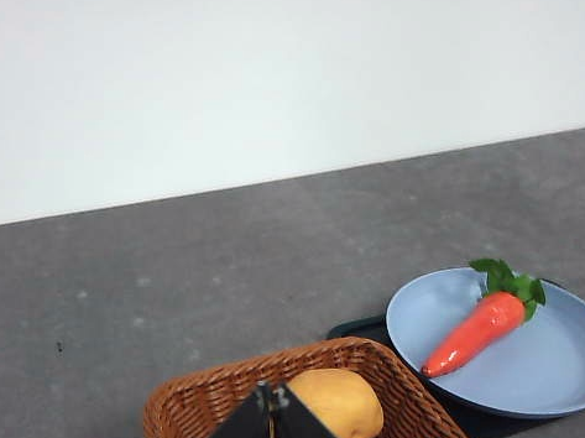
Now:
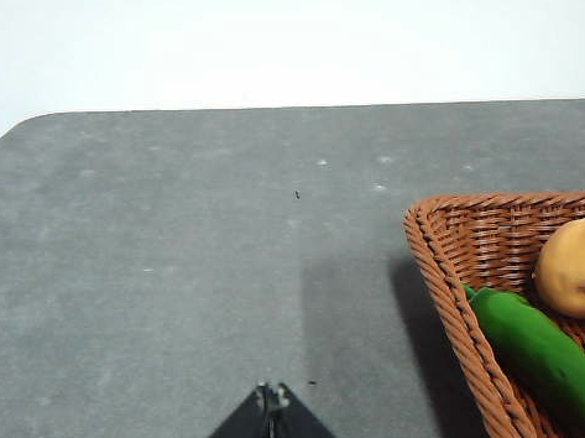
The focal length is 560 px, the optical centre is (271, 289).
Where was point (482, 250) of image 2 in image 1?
[218, 415]
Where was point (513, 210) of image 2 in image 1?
[234, 380]
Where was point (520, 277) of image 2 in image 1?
hidden
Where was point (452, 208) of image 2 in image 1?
[184, 390]
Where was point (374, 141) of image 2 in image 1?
[132, 257]
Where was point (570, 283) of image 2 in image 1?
out of view
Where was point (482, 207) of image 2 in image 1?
[210, 382]
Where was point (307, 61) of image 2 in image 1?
[54, 174]
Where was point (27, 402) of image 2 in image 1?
out of view
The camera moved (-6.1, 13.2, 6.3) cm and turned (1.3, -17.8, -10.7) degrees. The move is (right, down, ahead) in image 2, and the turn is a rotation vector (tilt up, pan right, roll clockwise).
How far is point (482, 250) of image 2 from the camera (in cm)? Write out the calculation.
Same point in image 1: (218, 415)
Lens distortion: small
With the camera's turn undone = (218, 415) rotated by (-1.3, 17.8, 10.7) degrees = (369, 434)
Disparity in y = 434 − 250 = 184 px
Pixels from centre = 434 − 289 = 145 px
Depth = (focal length × move down − pixels from centre × move ahead) ÷ disparity = (560 × 13.2 − 145 × 6.3) ÷ 184 = (7392 − 913.5) ÷ 184 = 6478.5 ÷ 184 = 35.2 cm
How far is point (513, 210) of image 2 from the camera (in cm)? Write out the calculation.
Same point in image 1: (234, 380)
Lens distortion: small
With the camera's turn undone = (234, 380) rotated by (-1.3, 17.8, 10.7) degrees = (392, 403)
Disparity in y = 403 − 210 = 193 px
Pixels from centre = 403 − 289 = 114 px
Depth = (focal length × move down − pixels from centre × move ahead) ÷ disparity = (560 × 13.2 − 114 × 6.3) ÷ 193 = (7392 − 718.2) ÷ 193 = 6673.8 ÷ 193 = 34.6 cm
